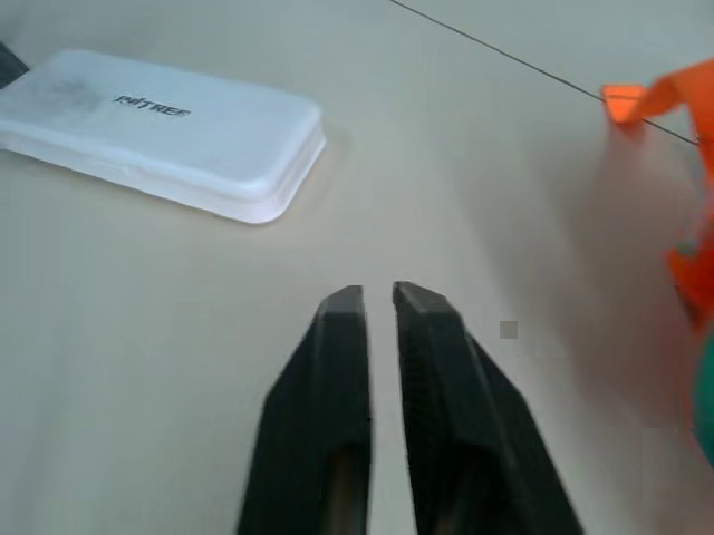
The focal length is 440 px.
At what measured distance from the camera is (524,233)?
0.197 m

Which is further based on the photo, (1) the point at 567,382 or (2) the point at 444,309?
(1) the point at 567,382

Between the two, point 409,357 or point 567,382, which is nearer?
point 409,357

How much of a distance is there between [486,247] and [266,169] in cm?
10.1

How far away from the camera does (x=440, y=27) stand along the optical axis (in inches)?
11.44

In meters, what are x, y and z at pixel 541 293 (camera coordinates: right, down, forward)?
(0.078, 0.011, 0.180)

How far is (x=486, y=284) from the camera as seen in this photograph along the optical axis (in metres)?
0.182

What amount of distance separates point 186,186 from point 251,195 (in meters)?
0.032

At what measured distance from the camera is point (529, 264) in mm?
188

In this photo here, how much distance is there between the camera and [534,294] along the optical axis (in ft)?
0.588

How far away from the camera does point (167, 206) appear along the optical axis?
8.20 inches

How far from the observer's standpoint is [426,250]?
0.628 feet

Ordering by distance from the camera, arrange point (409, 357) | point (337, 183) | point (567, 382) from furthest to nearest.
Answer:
point (337, 183) > point (567, 382) > point (409, 357)

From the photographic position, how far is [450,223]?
200mm

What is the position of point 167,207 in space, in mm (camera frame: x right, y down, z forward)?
(-87, -28, 208)

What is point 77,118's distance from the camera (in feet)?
0.680

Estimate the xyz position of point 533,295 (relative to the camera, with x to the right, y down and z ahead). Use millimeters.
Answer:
(75, 12, 179)

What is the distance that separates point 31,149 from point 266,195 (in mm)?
130

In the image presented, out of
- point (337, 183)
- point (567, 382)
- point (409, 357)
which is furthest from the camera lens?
point (337, 183)

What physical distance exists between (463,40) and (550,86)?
65 millimetres

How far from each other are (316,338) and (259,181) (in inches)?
4.89

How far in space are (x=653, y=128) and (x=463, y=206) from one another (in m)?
0.125
